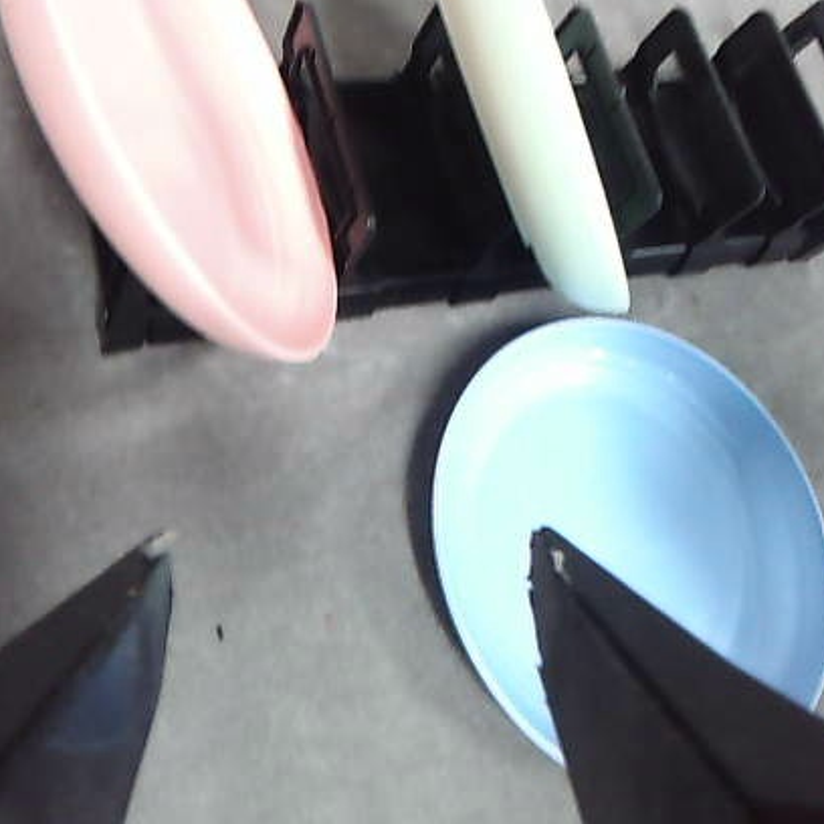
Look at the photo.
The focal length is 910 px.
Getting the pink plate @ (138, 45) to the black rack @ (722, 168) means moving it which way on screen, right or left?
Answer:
Right
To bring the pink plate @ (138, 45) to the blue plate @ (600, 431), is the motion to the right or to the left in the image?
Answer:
Right
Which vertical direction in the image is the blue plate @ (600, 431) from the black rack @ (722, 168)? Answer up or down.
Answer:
Down
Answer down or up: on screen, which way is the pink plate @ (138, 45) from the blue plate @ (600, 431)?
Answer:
Up
